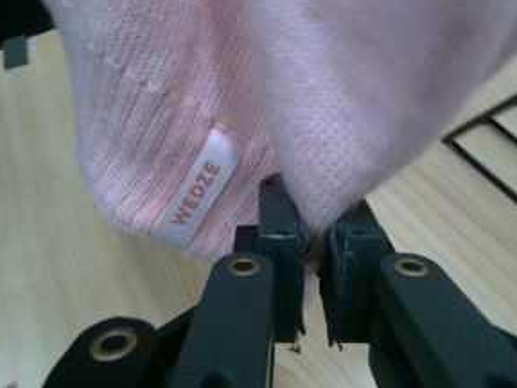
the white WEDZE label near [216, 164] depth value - 11 centimeters
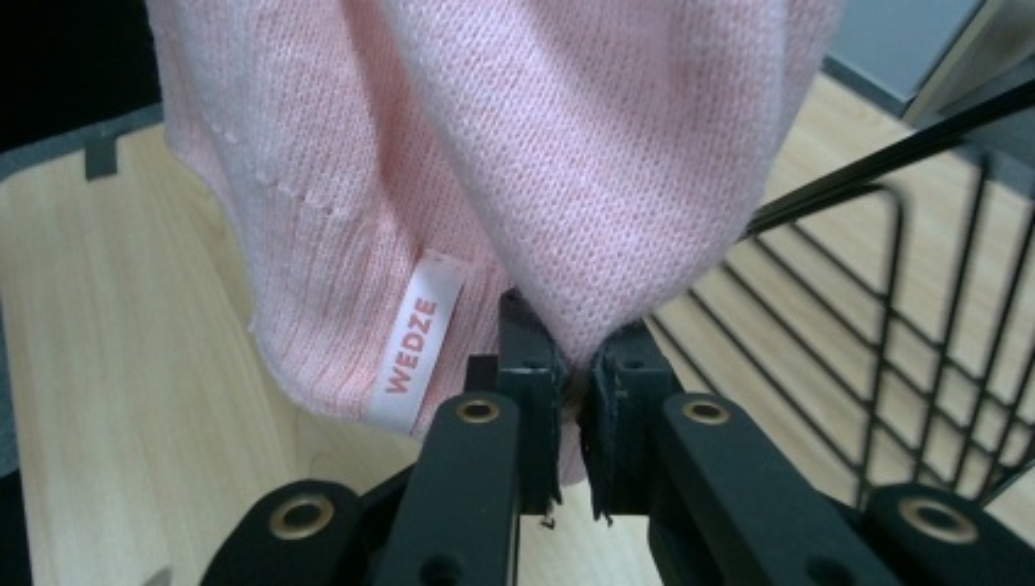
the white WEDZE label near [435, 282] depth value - 12 centimeters
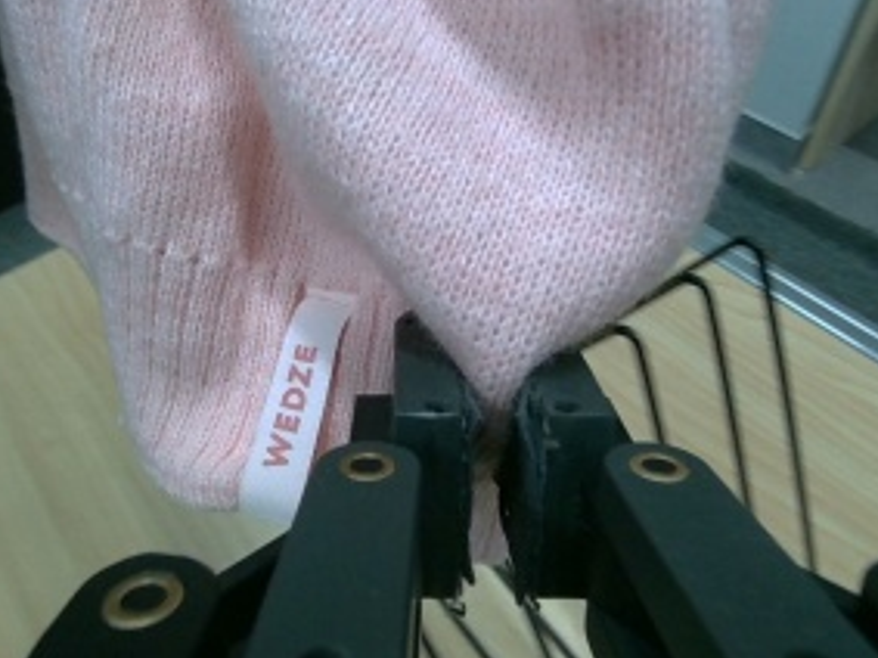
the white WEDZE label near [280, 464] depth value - 12 centimeters
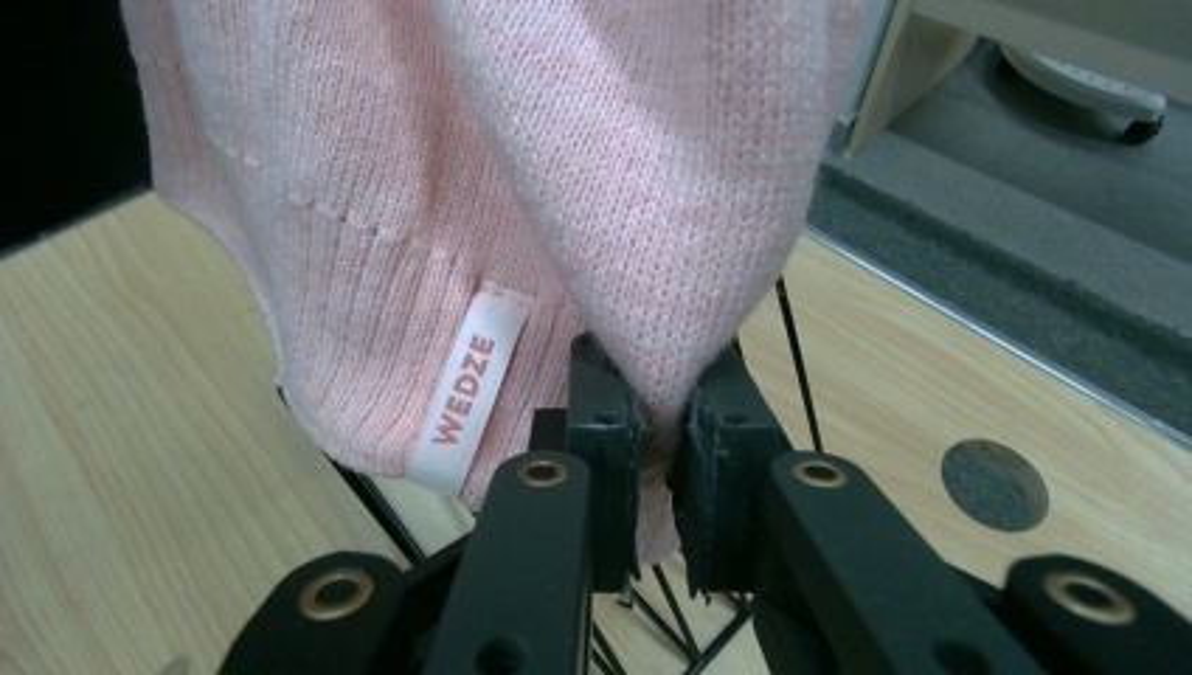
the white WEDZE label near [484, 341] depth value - 12 centimeters
